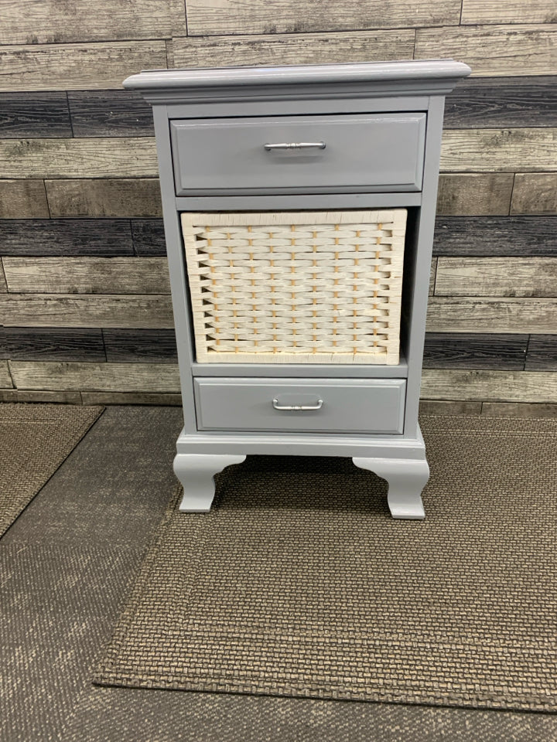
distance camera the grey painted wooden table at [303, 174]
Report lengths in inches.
The grey painted wooden table at [303, 174] sits about 40.8 inches away.

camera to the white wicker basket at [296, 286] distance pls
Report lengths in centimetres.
The white wicker basket at [296, 286] sits about 109.9 centimetres away.

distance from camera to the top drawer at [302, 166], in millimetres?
1033 millimetres or so.

